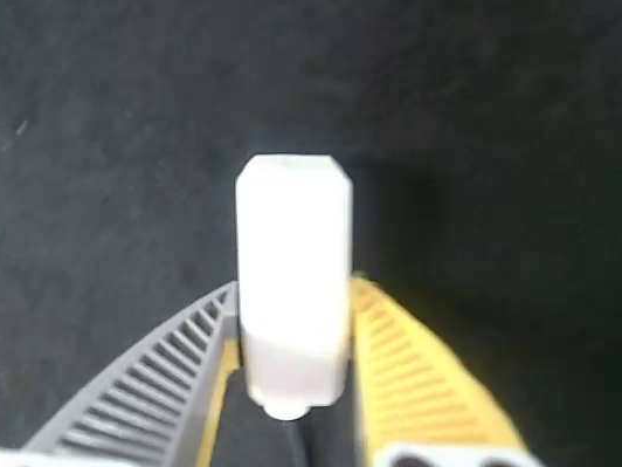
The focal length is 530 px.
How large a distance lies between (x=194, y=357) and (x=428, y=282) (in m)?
0.06

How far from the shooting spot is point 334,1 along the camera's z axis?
128 millimetres

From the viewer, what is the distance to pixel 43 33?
0.14m

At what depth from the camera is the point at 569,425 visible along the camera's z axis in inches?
5.11

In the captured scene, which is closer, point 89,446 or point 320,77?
point 89,446

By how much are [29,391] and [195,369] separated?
0.08 meters

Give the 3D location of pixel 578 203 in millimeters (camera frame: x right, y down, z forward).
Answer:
(60, -7, 125)

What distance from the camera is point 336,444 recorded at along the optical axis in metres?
0.14

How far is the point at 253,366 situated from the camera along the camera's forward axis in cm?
11.3

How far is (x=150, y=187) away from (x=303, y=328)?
5.9 centimetres

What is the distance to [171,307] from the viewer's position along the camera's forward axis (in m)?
0.14

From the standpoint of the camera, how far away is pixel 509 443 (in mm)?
83

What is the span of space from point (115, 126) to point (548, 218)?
4.32 inches

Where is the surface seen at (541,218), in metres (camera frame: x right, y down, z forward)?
(0.053, -0.004, 0.126)

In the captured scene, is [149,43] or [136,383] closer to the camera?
[136,383]

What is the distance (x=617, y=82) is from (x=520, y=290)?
0.166 feet

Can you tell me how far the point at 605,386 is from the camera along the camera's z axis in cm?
12.8

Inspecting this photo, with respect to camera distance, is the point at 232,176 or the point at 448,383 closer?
the point at 448,383

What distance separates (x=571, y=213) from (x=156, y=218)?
0.330 ft

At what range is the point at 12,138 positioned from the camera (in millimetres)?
143

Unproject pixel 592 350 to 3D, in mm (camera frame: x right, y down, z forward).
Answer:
(64, 27, 128)
